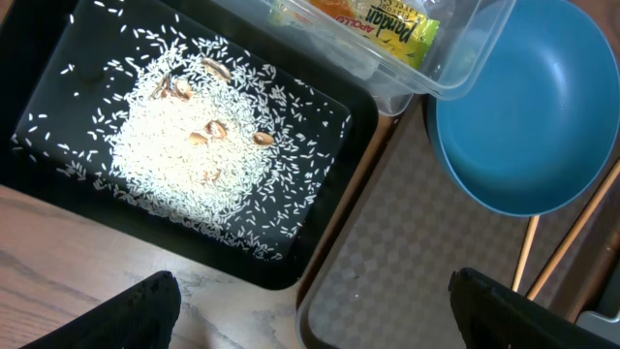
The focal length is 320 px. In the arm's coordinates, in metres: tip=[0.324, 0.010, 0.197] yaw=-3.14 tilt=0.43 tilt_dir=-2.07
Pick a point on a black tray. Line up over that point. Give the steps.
Black tray: pixel (33, 28)
Where the gripper would land: (263, 193)
Error right in the picture ≈ -0.171 m
Error up in the picture ≈ 0.129 m
Picture right, in the arm's axes = (cos(yaw), sin(yaw)) = (cos(-3.14), sin(-3.14)) = (-1.000, -0.002)
Picture up, in the arm's axes = (-sin(yaw), cos(yaw)) = (0.002, -1.000)
Move = error right × picture right + error up × picture up = -0.171 × (-1.000, -0.002) + 0.129 × (0.002, -1.000) = (0.171, -0.129) m
New position = tip + move = (0.324, 0.010) + (0.171, -0.129) = (0.495, -0.119) m
Distance to move = √(0.171² + (-0.129)²) = 0.214 m
Lined up to begin with (within 0.02 m)? 0.214 ≥ 0.02, so no
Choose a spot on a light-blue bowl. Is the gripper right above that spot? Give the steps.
Light-blue bowl: pixel (524, 135)
Where the gripper would land: (263, 193)
Error right in the picture ≈ 0.281 m
Error up in the picture ≈ 0.060 m
Picture right, in the arm's axes = (cos(yaw), sin(yaw)) = (cos(-3.14), sin(-3.14)) = (-1.000, -0.002)
Picture up, in the arm's axes = (-sin(yaw), cos(yaw)) = (0.002, -1.000)
Move = error right × picture right + error up × picture up = 0.281 × (-1.000, -0.002) + 0.060 × (0.002, -1.000) = (-0.281, -0.061) m
New position = tip + move = (0.324, 0.010) + (-0.281, -0.061) = (0.043, -0.051) m
Distance to move = √((-0.281)² + (-0.061)²) = 0.288 m
Lined up (within 0.02 m)? 0.288 ≥ 0.02, so no
